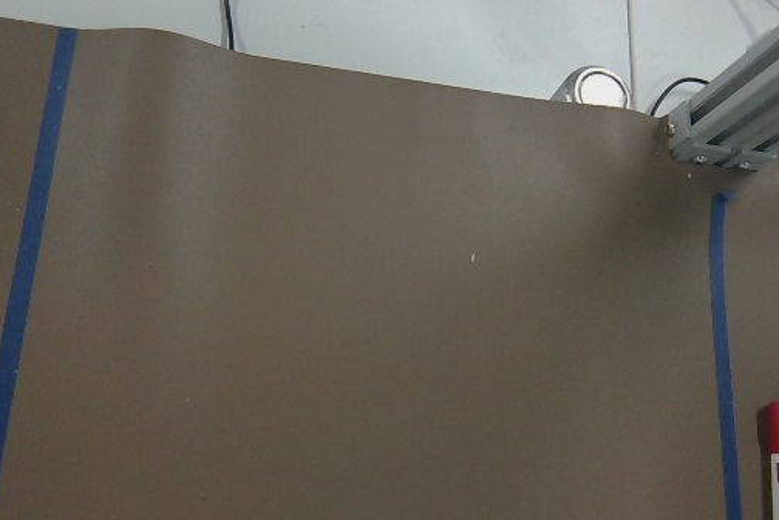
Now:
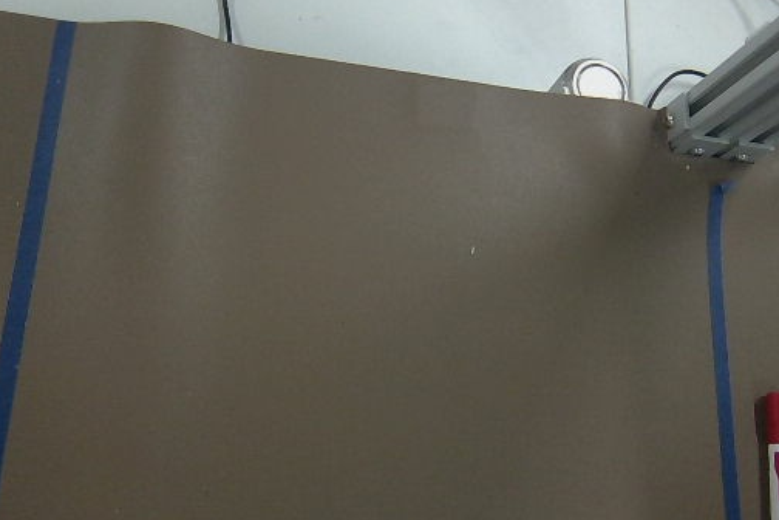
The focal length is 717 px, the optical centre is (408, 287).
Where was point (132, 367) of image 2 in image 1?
[130, 373]
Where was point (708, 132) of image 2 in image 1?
[710, 140]
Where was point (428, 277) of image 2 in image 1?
[428, 285]
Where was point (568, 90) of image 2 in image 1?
[569, 98]
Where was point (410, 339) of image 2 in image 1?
[409, 347]
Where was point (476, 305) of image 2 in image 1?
[476, 313]
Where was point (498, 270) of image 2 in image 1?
[498, 277]
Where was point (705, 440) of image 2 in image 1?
[707, 449]
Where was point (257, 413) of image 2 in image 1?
[255, 421]
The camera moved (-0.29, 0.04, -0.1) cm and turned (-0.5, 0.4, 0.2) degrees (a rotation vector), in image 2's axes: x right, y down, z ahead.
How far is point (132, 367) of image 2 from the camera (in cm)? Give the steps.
In image 1: (130, 373)
Lens distortion: small
Corrected for the turn = (130, 373) rotated by (0.5, -0.4, -0.2) degrees = (125, 368)
Disparity in x = 125 - 132 = -7 px, too small to triangulate
Depth ~ 36.4 cm
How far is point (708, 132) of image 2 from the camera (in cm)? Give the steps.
In image 1: (710, 140)
Lens distortion: small
Corrected for the turn = (710, 140) rotated by (0.5, -0.4, -0.2) degrees = (704, 133)
Disparity in x = 704 - 708 = -4 px, too small to triangulate
Depth ~ 44.4 cm
